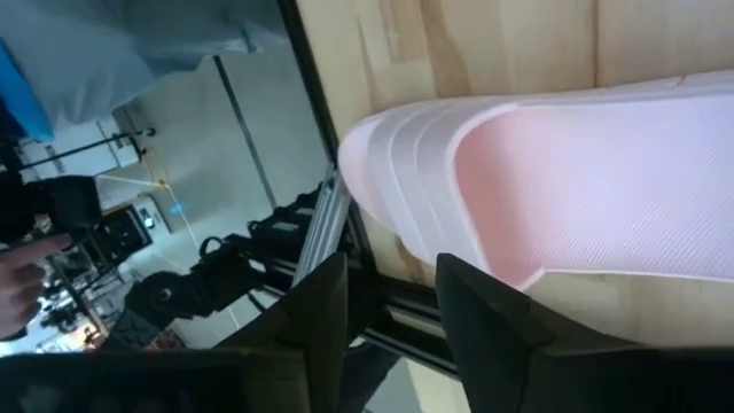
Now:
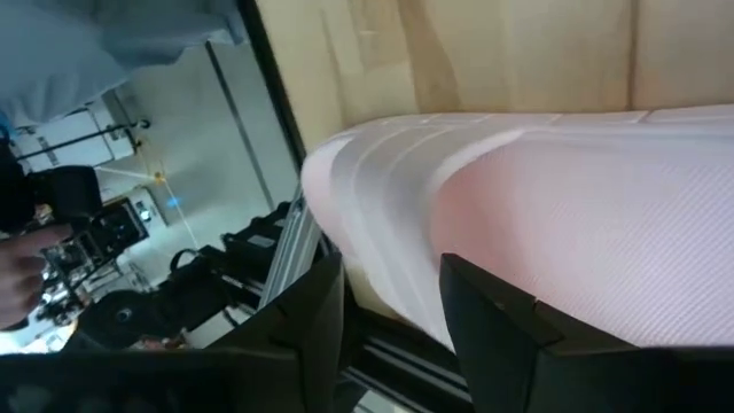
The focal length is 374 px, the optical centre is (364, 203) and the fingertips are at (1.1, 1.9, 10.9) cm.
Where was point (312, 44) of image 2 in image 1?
[348, 44]
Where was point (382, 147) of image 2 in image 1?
[410, 122]
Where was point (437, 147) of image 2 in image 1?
[454, 117]
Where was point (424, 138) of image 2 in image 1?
[444, 112]
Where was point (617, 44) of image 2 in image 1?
[584, 39]
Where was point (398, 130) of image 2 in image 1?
[422, 109]
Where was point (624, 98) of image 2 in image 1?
[591, 79]
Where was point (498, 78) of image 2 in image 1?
[500, 70]
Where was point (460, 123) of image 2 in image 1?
[470, 101]
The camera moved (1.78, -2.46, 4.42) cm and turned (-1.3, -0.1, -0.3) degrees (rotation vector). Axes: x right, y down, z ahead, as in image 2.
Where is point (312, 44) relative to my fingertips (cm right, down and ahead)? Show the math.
Same point in image 1: (348, 44)
Lens distortion: small
Without the rotation = (348, 44) rotated by (1.3, 0.1, 0.3) degrees = (349, 34)
Parallax in x = 349 - 312 = 37 px
Pixels from centre = 349 - 364 = -15 px
Depth = (focal length * move right - pixels from centre * move ahead) / parallax = (374 * 1.78 - (-15) * 4.42) / 37 = (665.72 - (-66.3)) / 37 = 732.02 / 37 = 19.8 cm
Right of the camera = (x - centre x) * depth / focal length = (312 - 364) * 19.8 / 374 = -2.8 cm
Down from the camera = (y - centre y) * depth / focal length = (44 - 203) * 19.8 / 374 = -8.4 cm
From the fingertips = (right, down, depth) - fingertips = (-2.8, -8.4, 19.8) - (1.1, 1.9, 10.9) = (-3.9, -10.3, 8.9) cm
Between the fingers? no
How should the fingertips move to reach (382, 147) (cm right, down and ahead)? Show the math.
Same point in image 1: (410, 122)
Lens distortion: small
Without the rotation = (410, 122) rotated by (1.3, 0.1, 0.3) degrees = (411, 113)
Parallax in y = 113 - 147 = -34 px
Pixels from centre = 113 - 203 = -90 px
Depth = (focal length * move down - pixels from centre * move ahead) / parallax = (374 * (-2.46) - (-90) * 4.42) / (-34) = (-920.04 - (-397.8)) / (-34) = -522.24 / (-34) = 15.4 cm
Right of the camera = (x - centre x) * depth / focal length = (382 - 364) * 15.4 / 374 = 0.7 cm
Down from the camera = (y - centre y) * depth / focal length = (147 - 203) * 15.4 / 374 = -2.3 cm
From the fingertips = (right, down, depth) - fingertips = (0.7, -2.3, 15.4) - (1.1, 1.9, 10.9) = (-0.4, -4.2, 4.5) cm
Between the fingers? no
